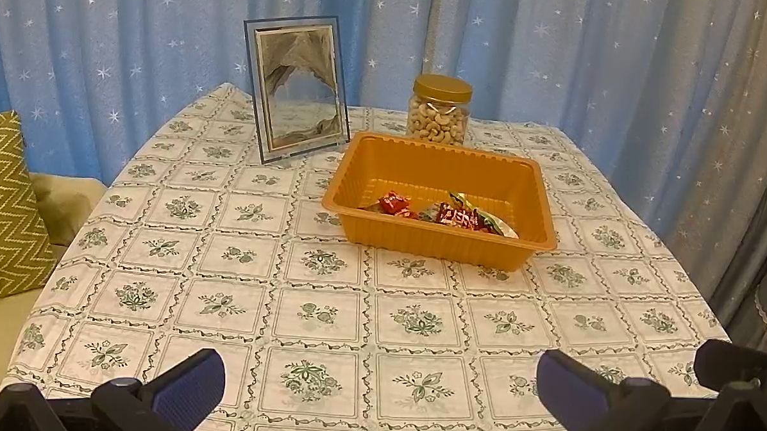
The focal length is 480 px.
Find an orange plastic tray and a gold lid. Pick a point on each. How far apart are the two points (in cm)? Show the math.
Orange plastic tray: at (506, 186), depth ~ 69.0 cm
Gold lid: at (438, 88), depth ~ 71.6 cm
Difference across the image ~ 18.3 cm
Depth difference = 71.6 - 69.0 = 2.6 cm
Total distance = sqrt(difference across the image**2 + depth difference**2) = sqrt(18.3**2 + 2.6**2) = 18.5 cm
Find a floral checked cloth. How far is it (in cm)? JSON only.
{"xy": [374, 365], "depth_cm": 43.6}
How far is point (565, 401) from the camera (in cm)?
11.5
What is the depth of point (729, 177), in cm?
118.5
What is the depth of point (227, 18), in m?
0.909
